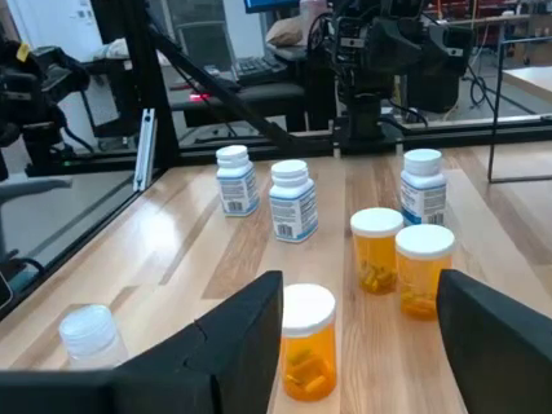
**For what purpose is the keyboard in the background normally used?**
Typing on a computer

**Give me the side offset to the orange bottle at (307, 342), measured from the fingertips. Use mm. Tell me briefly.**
Best guess: 21 millimetres to the left.

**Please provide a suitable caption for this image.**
A robotic gripper is positioned over a wooden table holding several pill bottles.

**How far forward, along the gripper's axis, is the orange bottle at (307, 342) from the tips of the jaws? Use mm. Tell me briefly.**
About 116 millimetres.

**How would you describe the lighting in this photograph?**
The scene is brightly lit, with a soft glare reflecting off part of the surface.

